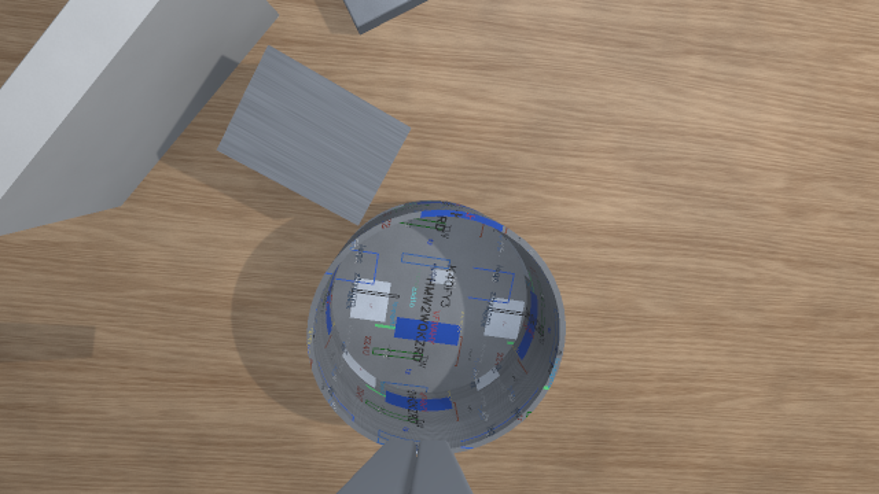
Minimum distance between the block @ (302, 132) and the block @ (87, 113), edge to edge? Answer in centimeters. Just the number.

2.2

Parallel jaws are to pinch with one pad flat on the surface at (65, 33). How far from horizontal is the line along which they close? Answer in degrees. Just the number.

90

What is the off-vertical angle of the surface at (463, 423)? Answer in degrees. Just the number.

2

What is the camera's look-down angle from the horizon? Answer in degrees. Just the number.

77

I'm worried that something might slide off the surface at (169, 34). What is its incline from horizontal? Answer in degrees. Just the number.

90

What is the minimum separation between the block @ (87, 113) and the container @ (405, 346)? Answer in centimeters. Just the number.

10.4

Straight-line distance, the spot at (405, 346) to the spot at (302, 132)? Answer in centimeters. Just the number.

14.6

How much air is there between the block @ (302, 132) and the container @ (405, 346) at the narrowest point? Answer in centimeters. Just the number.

0.4

